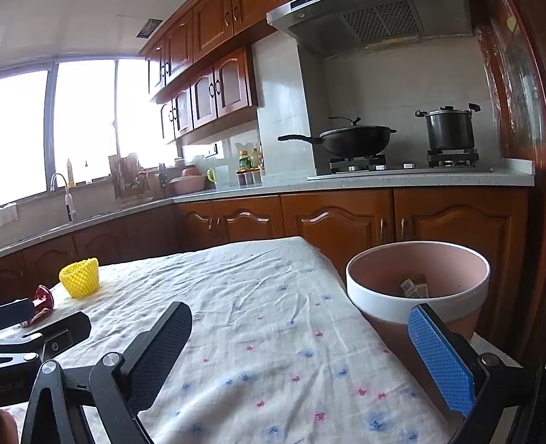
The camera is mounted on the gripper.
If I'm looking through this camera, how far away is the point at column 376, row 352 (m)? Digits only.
0.192

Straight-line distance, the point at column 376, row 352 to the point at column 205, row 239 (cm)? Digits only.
135.8

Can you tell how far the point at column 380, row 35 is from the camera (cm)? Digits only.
99.7

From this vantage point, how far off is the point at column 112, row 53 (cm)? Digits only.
173.5

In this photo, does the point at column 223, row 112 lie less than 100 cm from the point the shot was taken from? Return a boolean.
False

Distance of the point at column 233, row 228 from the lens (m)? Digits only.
1.287

